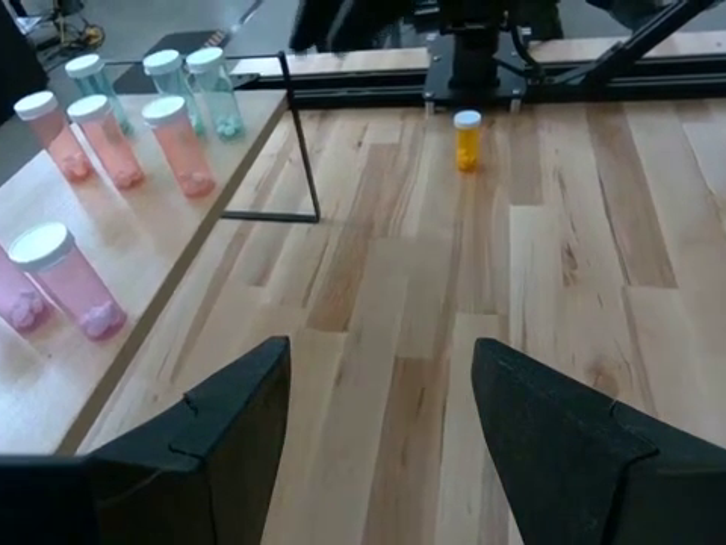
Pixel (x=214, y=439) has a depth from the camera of 6.1 centimetres.
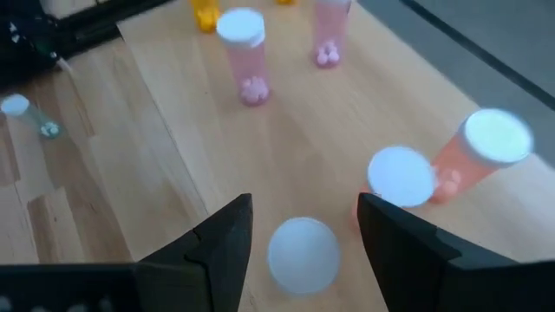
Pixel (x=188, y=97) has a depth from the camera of 21.2 centimetres.
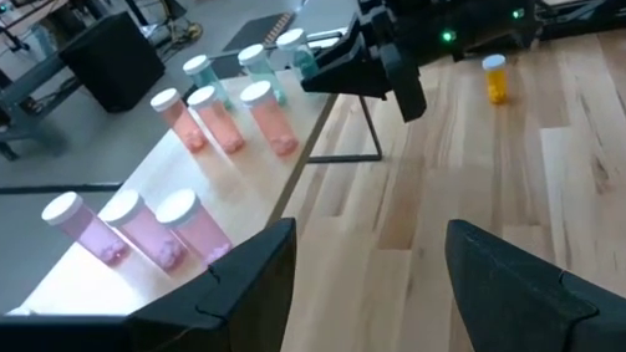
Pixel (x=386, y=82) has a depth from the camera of 34.9 centimetres.
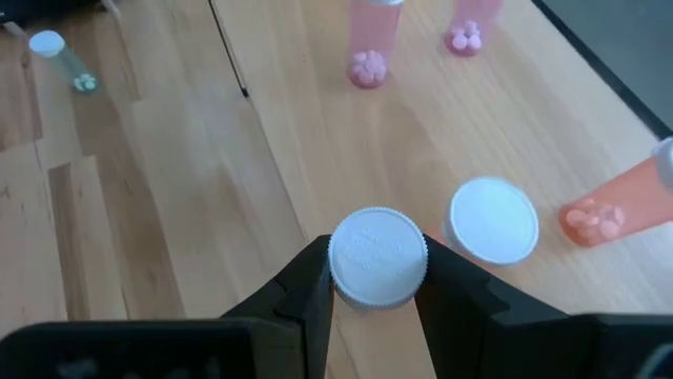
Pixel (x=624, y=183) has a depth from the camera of 13.0 centimetres.
